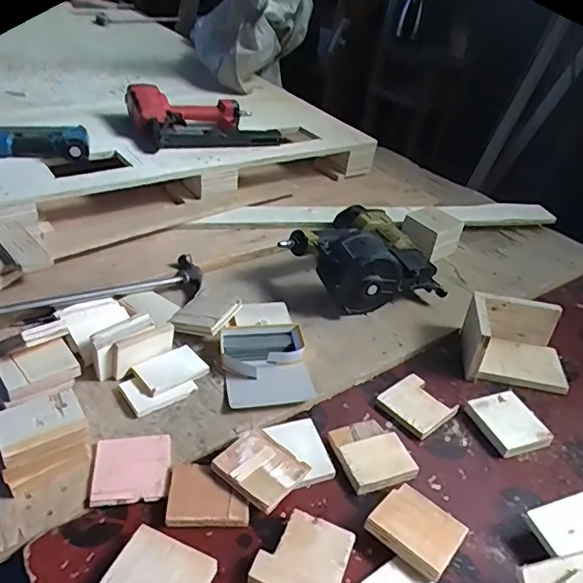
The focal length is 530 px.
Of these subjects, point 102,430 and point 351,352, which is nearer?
point 102,430

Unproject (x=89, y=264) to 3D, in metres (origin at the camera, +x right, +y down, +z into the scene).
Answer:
(-0.341, -0.046, 0.893)

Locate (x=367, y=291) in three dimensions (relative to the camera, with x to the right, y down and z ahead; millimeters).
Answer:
(128, -1, 882)

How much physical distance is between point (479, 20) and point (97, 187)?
6.183 feet

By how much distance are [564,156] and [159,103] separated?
5.015ft

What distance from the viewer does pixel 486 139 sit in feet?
7.404

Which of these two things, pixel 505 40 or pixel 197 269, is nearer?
pixel 197 269

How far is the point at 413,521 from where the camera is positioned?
0.591 meters

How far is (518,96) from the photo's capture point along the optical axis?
209.1cm

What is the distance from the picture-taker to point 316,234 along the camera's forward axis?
952mm

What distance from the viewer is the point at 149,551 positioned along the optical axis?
0.535 metres

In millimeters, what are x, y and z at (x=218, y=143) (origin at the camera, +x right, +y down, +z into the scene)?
(-159, -323, 1154)

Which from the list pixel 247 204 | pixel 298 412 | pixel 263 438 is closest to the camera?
pixel 263 438

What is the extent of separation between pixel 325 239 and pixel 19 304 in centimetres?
49.4

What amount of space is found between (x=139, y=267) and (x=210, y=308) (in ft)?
0.541

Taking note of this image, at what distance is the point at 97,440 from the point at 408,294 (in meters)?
0.571

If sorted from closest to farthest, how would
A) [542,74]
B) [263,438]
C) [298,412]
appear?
[263,438], [298,412], [542,74]

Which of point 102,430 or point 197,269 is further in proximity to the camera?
point 197,269

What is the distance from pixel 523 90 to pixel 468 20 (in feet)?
1.280

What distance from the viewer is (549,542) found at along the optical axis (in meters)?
0.580

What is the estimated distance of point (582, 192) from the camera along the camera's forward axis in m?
1.947

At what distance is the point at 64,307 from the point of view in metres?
0.782

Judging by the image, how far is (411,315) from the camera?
93.2 cm
